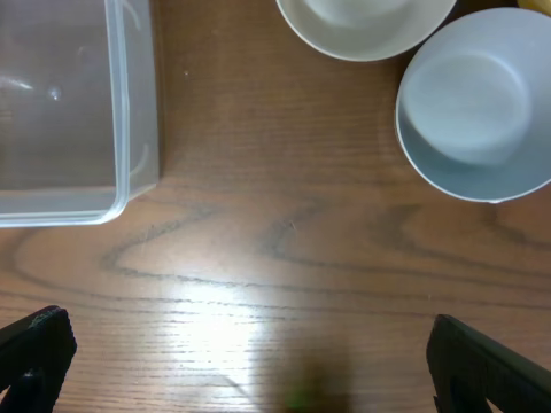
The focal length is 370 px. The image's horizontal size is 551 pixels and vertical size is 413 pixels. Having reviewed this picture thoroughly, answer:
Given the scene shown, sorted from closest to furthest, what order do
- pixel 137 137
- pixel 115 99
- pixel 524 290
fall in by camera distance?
pixel 115 99
pixel 137 137
pixel 524 290

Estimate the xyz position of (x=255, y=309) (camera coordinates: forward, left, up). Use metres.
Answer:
(0.317, 0.018, -0.087)

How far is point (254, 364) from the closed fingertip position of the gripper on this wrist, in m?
0.253

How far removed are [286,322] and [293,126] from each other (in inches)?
6.42

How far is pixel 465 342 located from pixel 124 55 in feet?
0.618

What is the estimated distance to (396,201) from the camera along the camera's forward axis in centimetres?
30.1

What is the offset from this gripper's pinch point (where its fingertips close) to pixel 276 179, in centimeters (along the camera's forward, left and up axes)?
(20.5, -0.8, 5.6)

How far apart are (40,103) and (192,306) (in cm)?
21.1

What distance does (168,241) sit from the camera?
30.8 cm

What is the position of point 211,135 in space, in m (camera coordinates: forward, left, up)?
(0.294, 0.051, 0.056)

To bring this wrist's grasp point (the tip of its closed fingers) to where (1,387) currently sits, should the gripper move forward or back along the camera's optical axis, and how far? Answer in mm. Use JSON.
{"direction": "back", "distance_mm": 26}

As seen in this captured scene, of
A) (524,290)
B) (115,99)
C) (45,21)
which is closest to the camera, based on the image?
(115,99)

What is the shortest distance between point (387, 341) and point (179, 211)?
204 mm

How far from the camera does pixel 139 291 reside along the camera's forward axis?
12.43 inches

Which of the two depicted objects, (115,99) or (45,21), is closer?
(115,99)

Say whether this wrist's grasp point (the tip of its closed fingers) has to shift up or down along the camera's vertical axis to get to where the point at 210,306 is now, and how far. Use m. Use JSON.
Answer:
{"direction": "down", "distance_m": 0.052}

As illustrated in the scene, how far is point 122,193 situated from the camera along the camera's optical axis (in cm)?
20.1

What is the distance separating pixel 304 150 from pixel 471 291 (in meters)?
0.175

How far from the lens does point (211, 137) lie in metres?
0.295

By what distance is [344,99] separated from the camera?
0.948ft

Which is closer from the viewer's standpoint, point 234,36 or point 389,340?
point 234,36

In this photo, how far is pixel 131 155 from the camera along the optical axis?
21.5 cm

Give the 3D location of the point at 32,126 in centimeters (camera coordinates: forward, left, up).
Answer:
(29.2, 20.2, 6.6)

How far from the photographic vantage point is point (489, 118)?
288 millimetres

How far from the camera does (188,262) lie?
0.311 meters

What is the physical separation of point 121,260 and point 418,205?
9.81 inches
